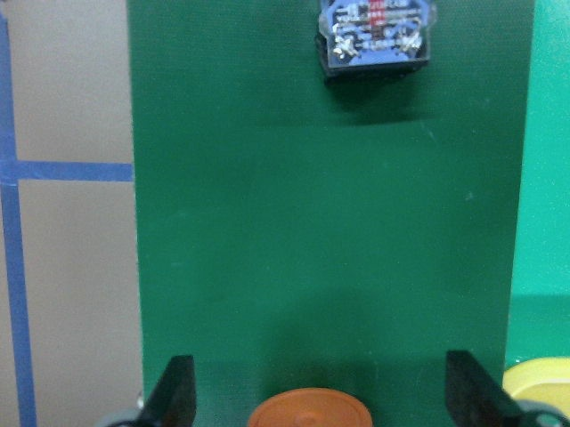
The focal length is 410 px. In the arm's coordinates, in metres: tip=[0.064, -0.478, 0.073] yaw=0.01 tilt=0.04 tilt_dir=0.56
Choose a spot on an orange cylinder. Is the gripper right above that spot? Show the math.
Orange cylinder: pixel (306, 411)
Spot straight below the gripper: (315, 353)
Offset right in the image ~ -0.004 m
Offset up in the image ~ -0.022 m
Image right, in the arm's axes = (cos(yaw), sin(yaw)) = (cos(0.01), sin(0.01)) = (1.000, 0.010)
Image up, in the arm's axes = (-sin(yaw), cos(yaw)) = (-0.010, 1.000)
Move = offset right * image right + offset up * image up = -0.004 * (1.000, 0.010) + (-0.022) * (-0.010, 1.000) = (-0.004, -0.022) m
Target = tip + move = (0.064, -0.478) + (-0.004, -0.022) = (0.060, -0.500) m
Distance to move = sqrt((-0.004)**2 + (-0.022)**2) = 0.022 m
Lined up (within 0.02 m)? 0.022 >= 0.02, so no
